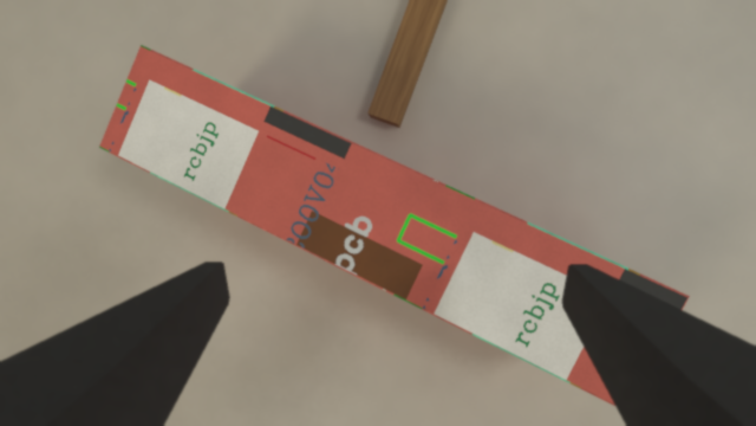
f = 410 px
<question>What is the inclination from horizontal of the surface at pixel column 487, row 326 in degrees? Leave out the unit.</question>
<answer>0</answer>
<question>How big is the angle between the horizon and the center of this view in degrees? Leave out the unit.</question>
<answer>82</answer>
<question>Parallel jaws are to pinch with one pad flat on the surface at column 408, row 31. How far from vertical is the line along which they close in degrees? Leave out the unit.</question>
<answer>0</answer>
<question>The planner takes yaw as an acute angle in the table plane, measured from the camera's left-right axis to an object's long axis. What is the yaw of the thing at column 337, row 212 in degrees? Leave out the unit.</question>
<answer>25</answer>
